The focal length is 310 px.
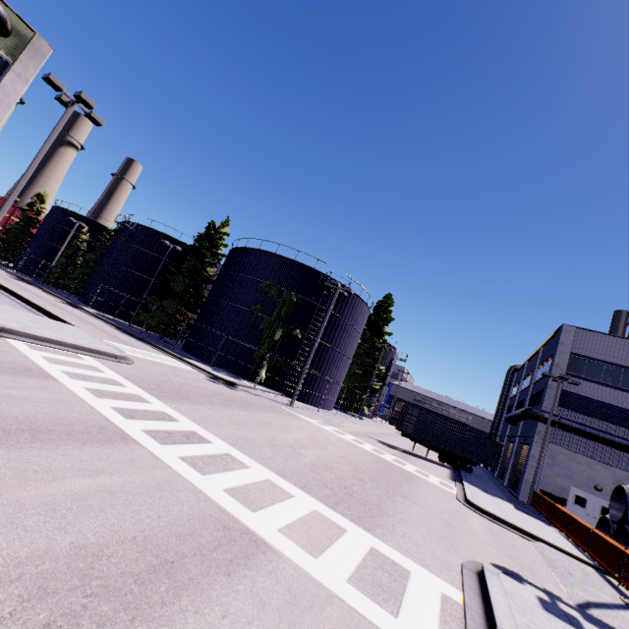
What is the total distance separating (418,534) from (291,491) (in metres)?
3.76

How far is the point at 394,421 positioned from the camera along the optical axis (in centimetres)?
2755

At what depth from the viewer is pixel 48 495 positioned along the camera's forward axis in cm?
415

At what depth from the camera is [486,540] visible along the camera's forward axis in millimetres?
10539

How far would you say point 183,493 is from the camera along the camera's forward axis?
18.3ft

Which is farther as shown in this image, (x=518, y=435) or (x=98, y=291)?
(x=98, y=291)

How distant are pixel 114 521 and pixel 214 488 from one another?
226 centimetres

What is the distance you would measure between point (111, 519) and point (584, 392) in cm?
3264

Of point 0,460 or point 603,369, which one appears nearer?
point 0,460

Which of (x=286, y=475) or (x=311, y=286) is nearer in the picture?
(x=286, y=475)

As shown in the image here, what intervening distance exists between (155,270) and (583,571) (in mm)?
44153

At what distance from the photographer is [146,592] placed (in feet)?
11.0

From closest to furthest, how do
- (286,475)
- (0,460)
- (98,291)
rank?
(0,460) < (286,475) < (98,291)

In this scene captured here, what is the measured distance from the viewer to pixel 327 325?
102ft

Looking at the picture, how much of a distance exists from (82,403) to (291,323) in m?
22.2

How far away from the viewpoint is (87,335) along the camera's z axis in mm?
16234

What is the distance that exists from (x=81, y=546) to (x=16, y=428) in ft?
10.3

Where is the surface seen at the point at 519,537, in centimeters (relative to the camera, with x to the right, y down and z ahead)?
(845, 918, 1297)

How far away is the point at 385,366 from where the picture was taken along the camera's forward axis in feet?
168

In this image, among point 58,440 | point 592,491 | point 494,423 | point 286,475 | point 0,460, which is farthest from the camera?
point 494,423

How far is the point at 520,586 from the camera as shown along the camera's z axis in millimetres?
7043

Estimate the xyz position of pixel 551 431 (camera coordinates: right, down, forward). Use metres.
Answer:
(19.16, 9.48, 25.39)

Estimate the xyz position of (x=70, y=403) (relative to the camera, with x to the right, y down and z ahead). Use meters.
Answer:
(-5.77, 2.10, 7.43)
